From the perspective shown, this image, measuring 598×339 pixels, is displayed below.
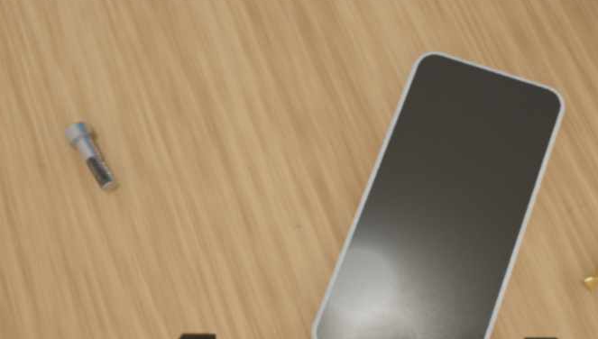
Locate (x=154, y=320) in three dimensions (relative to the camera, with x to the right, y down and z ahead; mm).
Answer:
(-64, 67, 304)

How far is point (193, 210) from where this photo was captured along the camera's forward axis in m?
0.315

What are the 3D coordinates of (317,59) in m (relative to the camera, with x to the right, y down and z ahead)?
(0.009, -0.053, 0.327)

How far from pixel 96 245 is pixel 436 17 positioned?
0.191m

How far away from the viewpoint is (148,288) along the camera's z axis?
309mm

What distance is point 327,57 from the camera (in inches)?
12.86

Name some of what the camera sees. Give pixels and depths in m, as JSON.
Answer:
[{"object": "bolt", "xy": [90, 153], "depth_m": 0.319}, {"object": "phone", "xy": [440, 218], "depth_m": 0.291}]

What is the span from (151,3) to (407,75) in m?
0.133

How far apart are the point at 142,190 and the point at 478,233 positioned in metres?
0.154

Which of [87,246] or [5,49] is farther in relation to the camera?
[5,49]

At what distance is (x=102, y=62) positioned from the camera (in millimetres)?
342

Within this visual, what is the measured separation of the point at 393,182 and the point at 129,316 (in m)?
0.131

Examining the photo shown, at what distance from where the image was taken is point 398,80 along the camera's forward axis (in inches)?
12.55

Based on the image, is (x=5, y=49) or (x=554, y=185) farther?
(x=5, y=49)

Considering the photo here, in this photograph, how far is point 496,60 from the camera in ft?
1.033

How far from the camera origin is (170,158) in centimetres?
32.4

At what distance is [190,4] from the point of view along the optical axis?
0.344m
